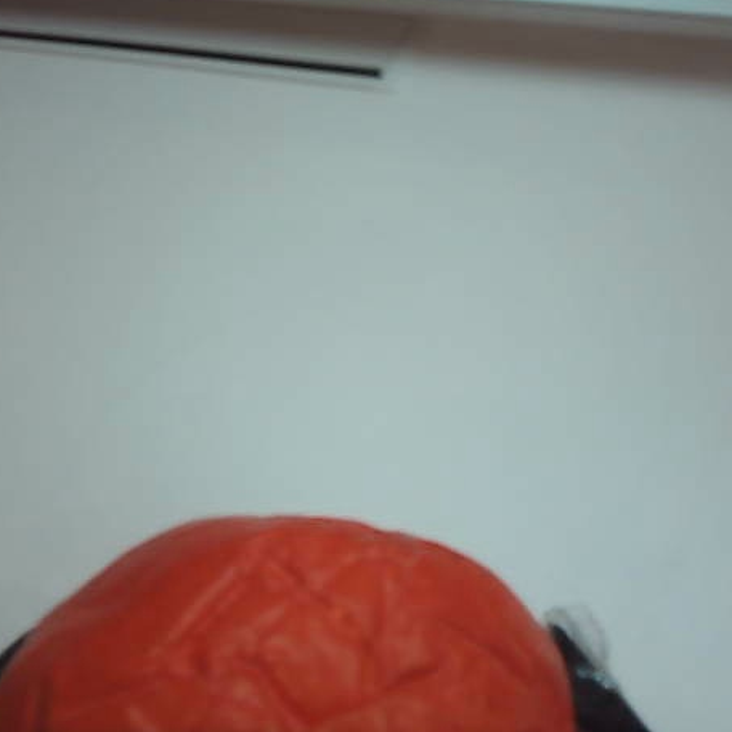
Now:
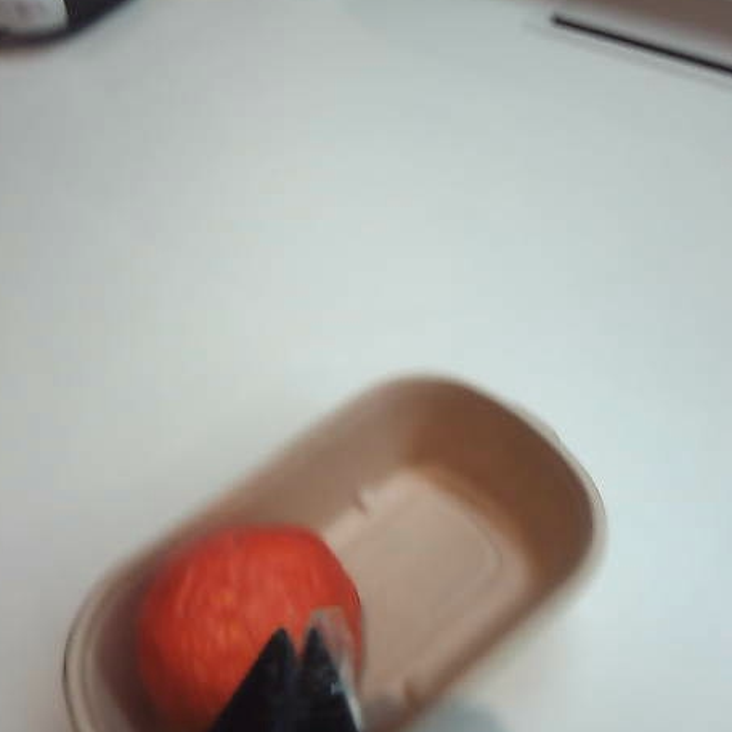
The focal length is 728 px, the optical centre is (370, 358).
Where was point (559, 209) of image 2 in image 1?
out of view
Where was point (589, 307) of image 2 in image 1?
out of view
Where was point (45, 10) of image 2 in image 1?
out of view
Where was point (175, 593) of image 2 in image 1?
out of view
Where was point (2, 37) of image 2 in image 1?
out of view
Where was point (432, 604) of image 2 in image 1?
out of view
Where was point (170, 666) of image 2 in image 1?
out of view
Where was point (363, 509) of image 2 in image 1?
out of view
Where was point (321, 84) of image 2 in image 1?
out of view
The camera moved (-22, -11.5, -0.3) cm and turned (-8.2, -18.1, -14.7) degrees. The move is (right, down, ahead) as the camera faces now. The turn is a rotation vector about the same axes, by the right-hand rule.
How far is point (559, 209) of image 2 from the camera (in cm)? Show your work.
In image 1: out of view, so can't triangulate
Depth by eye ≈ 42.7 cm
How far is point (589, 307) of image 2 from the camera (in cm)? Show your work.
In image 1: out of view, so can't triangulate
Depth by eye ≈ 37.7 cm
